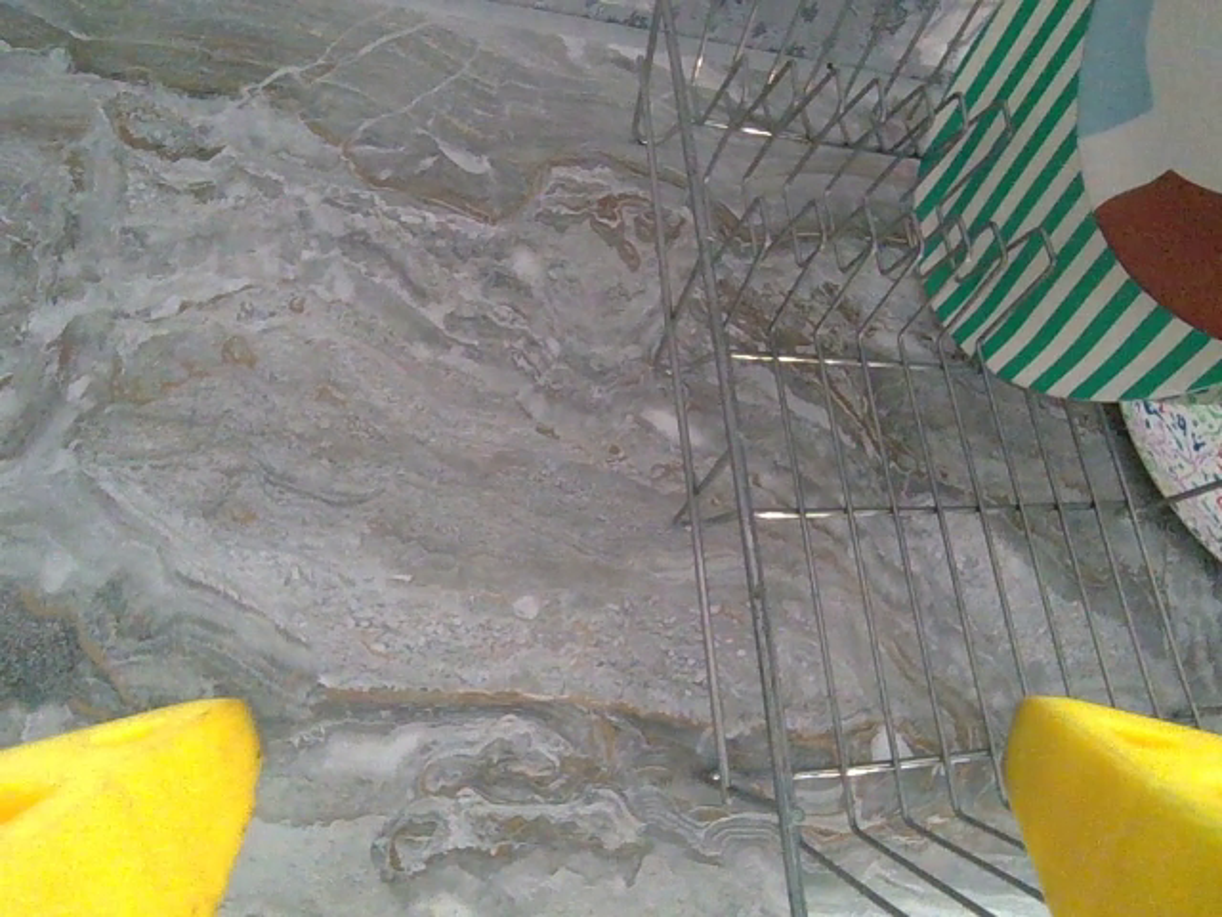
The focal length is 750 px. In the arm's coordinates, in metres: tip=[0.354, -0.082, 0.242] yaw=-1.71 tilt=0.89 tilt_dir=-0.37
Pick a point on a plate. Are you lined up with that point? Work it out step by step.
Plate: pixel (1028, 287)
Where the gripper would land if it went straight down: (474, 771)
Gap right in the image ≈ 0.254 m
Gap up in the image ≈ 0.226 m
Image right, in the arm's axes = (cos(yaw), sin(yaw)) = (cos(-1.71), sin(-1.71)) = (-0.139, -0.990)
Image up, in the arm's axes = (-sin(yaw), cos(yaw)) = (0.990, -0.139)
Move = gap right × image right + gap up × image up = 0.254 × (-0.139, -0.990) + 0.226 × (0.990, -0.139) = (0.188, -0.283) m
New position = tip + move = (0.354, -0.082) + (0.188, -0.283) = (0.542, -0.365) m
Length of the move = √(0.188² + (-0.283)²) = 0.340 m
Lined up (within 0.02 m)? 0.340 ≥ 0.02, so no
